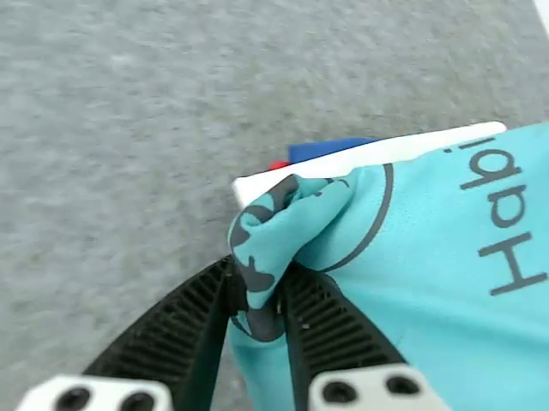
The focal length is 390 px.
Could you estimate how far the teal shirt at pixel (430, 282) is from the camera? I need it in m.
0.139 m.
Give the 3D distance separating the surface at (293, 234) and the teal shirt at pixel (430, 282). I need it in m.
0.059 m.
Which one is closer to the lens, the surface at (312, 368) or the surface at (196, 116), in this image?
The surface at (312, 368).
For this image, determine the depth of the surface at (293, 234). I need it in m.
0.116 m.
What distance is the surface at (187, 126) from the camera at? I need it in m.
0.231 m.
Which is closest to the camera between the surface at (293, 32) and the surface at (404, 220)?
The surface at (404, 220).
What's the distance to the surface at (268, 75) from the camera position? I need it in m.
0.258 m.
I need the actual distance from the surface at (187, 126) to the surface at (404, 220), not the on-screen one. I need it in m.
0.140 m.
